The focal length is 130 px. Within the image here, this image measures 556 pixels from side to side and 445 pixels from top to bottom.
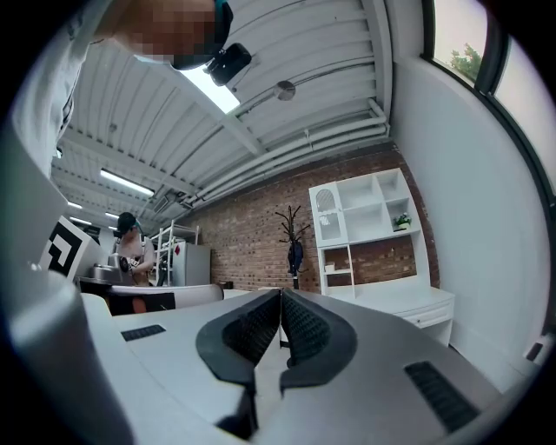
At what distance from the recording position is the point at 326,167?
5.799 feet

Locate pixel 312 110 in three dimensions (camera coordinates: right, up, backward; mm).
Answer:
(431, 1527, -1435)

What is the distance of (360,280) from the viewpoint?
4.099ft

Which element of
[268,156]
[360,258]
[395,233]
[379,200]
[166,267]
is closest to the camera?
[395,233]

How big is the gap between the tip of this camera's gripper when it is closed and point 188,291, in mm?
86

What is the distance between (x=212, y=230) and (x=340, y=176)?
2614mm

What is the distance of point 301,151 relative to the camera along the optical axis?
5.494 feet

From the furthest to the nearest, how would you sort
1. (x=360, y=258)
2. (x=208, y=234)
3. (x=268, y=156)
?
(x=208, y=234) → (x=268, y=156) → (x=360, y=258)

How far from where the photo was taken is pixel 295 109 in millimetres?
1417

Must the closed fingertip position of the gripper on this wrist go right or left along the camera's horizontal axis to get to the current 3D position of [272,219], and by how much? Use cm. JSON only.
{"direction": "left", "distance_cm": 11.3}

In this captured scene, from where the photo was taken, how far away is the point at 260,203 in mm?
2170

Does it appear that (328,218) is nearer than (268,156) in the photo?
Yes

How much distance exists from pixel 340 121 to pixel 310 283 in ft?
7.556

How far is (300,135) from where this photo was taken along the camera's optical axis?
183.3cm

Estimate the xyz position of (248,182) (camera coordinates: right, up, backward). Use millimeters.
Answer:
(-594, 773, -2398)

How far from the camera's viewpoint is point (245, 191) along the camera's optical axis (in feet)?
7.945

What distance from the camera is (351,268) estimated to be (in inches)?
42.17

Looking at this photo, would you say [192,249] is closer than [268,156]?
No

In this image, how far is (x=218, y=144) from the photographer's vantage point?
1861 millimetres

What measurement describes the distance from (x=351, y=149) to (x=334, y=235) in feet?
4.522

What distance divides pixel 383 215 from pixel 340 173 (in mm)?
831

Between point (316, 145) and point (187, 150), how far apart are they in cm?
213.4

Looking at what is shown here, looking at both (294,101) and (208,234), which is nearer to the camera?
(294,101)

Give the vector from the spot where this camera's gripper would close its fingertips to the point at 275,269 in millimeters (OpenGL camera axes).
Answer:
(-55, -581, -1650)

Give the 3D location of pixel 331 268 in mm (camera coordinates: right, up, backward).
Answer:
(503, -437, -1218)

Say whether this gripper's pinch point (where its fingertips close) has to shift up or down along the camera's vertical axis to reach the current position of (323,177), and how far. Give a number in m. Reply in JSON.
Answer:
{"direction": "up", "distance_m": 0.701}

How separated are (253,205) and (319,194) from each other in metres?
1.236
